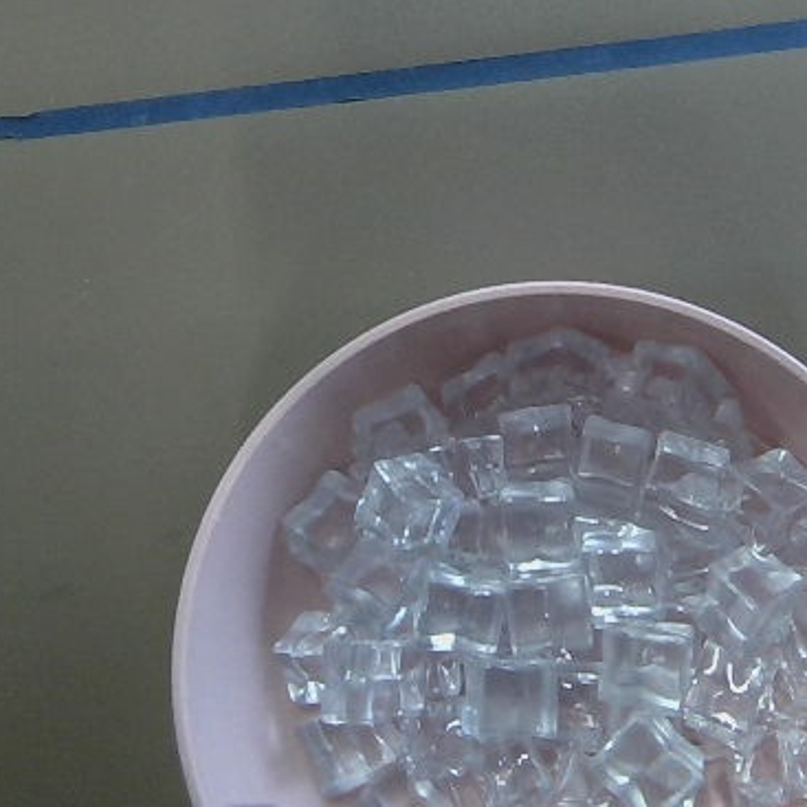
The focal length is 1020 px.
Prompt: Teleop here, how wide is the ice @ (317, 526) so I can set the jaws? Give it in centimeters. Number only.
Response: 2.0

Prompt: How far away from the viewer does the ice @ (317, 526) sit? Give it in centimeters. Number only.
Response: 31.6

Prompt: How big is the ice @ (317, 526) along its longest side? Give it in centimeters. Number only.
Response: 2.9

